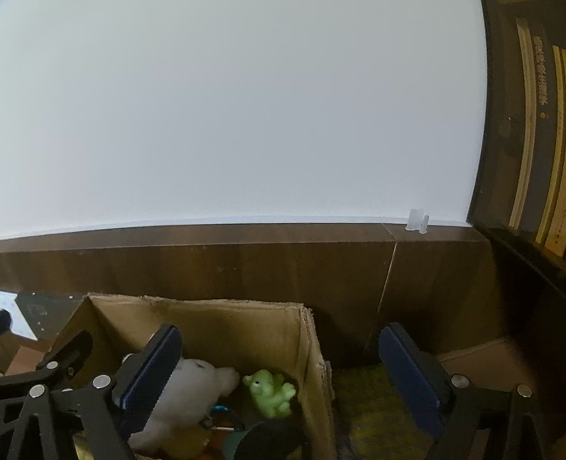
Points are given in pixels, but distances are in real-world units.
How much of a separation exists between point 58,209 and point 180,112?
7.62 inches

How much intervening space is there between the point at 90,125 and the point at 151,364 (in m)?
0.26

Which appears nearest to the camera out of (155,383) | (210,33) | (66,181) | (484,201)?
(155,383)

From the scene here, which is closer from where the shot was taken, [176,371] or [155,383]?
[155,383]

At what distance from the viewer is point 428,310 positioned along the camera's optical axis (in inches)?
11.13

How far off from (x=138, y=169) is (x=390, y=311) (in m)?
0.31

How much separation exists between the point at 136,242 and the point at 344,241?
195 millimetres

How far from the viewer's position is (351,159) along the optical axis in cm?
24.9

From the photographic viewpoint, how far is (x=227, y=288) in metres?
0.24

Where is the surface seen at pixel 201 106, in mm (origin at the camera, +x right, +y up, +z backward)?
(-74, 115, -215)

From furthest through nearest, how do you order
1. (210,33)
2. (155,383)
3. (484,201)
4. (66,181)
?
(484,201) > (66,181) > (210,33) > (155,383)

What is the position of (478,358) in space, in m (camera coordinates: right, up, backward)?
(0.340, -0.210, -0.316)

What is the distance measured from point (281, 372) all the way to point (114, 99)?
34.4cm

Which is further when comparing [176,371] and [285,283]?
[285,283]

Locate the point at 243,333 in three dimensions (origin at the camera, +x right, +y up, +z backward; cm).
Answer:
(-3.8, -9.9, -23.5)

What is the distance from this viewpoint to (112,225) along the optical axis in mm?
250

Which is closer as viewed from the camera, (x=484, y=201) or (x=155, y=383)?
(x=155, y=383)

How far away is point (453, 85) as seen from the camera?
0.714ft

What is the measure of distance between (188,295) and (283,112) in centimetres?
19.7

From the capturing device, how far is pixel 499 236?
239 mm

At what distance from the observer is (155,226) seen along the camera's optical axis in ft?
0.82

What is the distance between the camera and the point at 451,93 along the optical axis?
22.2 cm

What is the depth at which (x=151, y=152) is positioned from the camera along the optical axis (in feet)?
0.74
